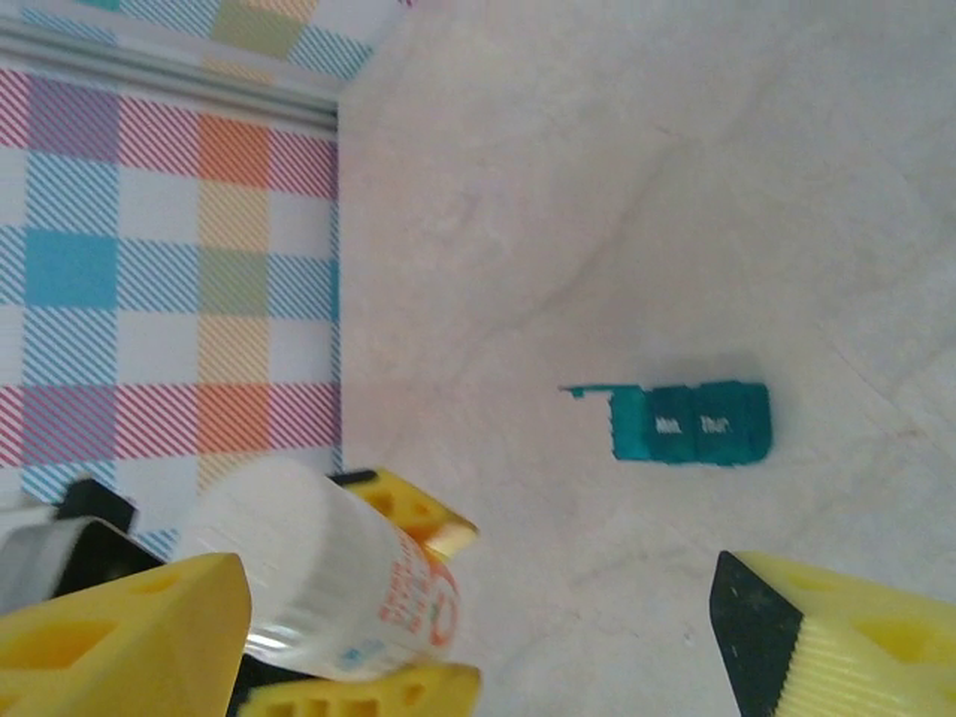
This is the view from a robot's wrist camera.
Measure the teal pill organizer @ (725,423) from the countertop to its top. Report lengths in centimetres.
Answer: I'd say 2.4 centimetres.
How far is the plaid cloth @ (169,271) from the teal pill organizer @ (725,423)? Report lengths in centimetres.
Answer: Around 67.6 centimetres.
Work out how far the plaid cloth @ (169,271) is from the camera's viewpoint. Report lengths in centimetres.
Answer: Roughly 71.9 centimetres from the viewpoint.
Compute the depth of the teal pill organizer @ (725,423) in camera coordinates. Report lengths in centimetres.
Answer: Somewhere near 27.5 centimetres.
